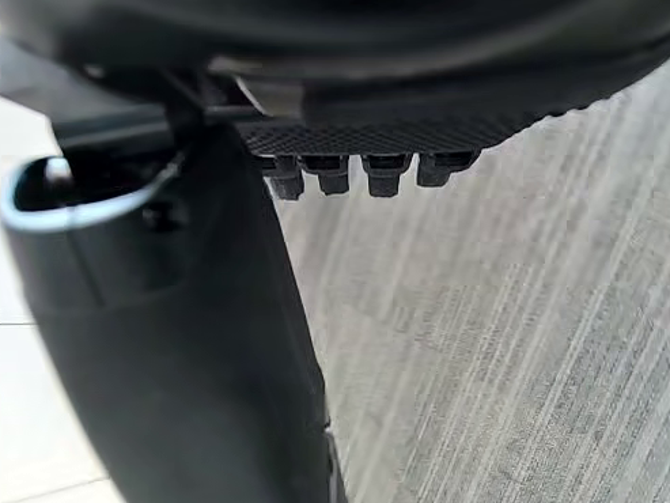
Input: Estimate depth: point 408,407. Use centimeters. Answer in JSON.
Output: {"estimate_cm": 69.2}
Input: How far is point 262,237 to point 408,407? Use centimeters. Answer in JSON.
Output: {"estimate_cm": 69.9}
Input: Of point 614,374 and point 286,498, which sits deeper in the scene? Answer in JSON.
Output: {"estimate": "point 614,374"}
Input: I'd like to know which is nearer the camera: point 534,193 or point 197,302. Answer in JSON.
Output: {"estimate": "point 197,302"}
